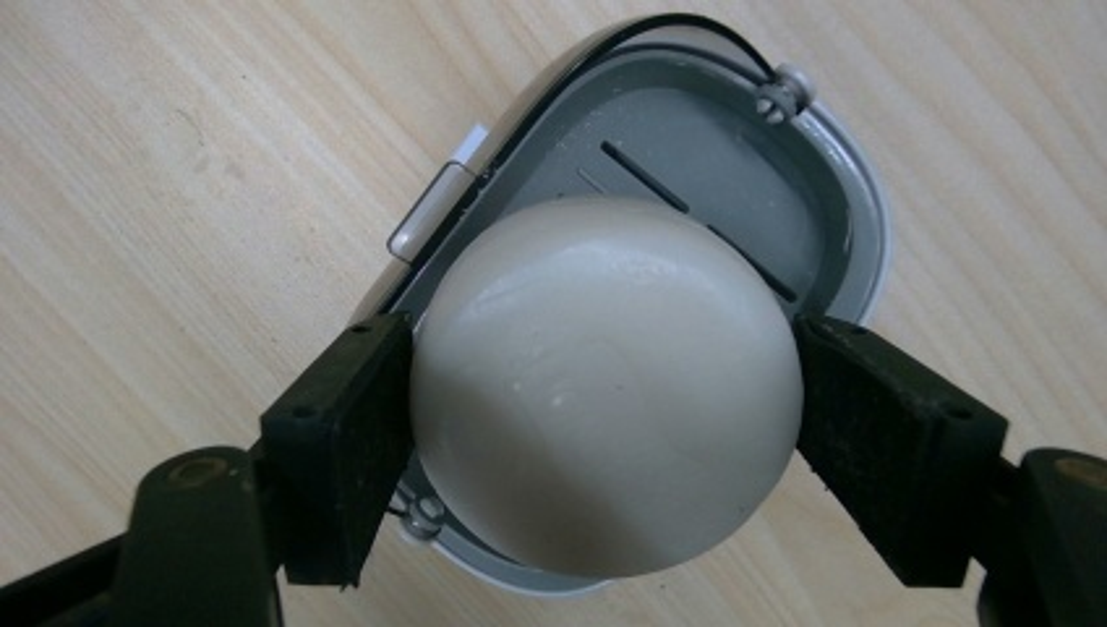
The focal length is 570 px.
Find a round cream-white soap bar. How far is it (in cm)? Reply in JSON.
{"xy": [609, 385], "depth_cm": 7.5}
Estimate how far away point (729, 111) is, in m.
0.123
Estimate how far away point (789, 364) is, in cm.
8.0
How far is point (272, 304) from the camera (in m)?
0.169
